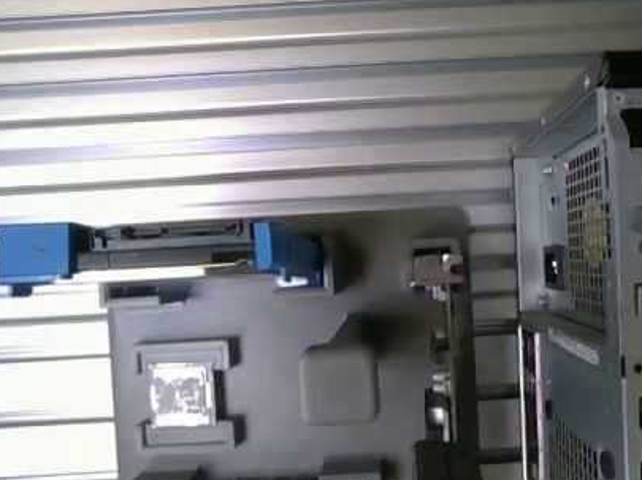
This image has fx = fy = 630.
The width of the small square silver processor chip near <183, 388> is 3.7cm.
